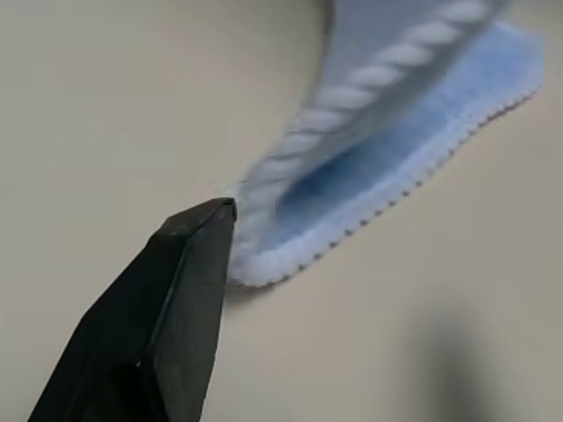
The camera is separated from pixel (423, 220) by 0.212 metres.
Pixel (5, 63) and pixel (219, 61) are 0.088 metres apart.
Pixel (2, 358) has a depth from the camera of 0.169 metres.
